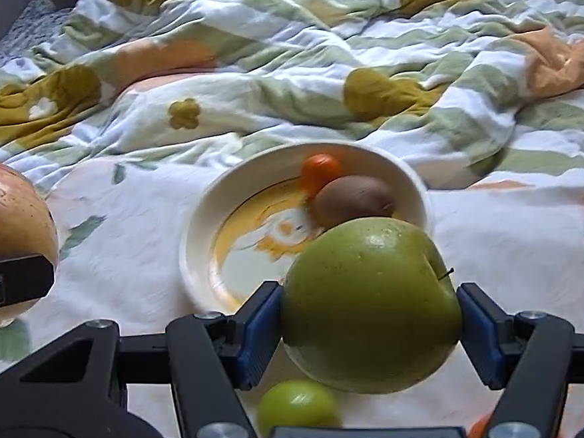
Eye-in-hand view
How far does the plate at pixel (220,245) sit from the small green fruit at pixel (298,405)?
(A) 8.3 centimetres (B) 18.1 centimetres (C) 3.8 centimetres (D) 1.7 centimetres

B

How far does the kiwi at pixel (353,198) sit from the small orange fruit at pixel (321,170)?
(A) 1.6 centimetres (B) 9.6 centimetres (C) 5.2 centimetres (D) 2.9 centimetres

C

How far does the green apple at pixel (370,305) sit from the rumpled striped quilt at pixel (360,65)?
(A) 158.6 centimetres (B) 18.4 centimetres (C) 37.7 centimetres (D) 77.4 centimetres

D

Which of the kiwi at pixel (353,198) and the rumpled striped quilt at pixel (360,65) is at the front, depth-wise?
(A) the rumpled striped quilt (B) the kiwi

B

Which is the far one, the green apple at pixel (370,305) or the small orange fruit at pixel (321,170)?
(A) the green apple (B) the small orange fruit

B

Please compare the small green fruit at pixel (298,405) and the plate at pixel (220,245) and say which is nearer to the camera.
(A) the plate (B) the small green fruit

B

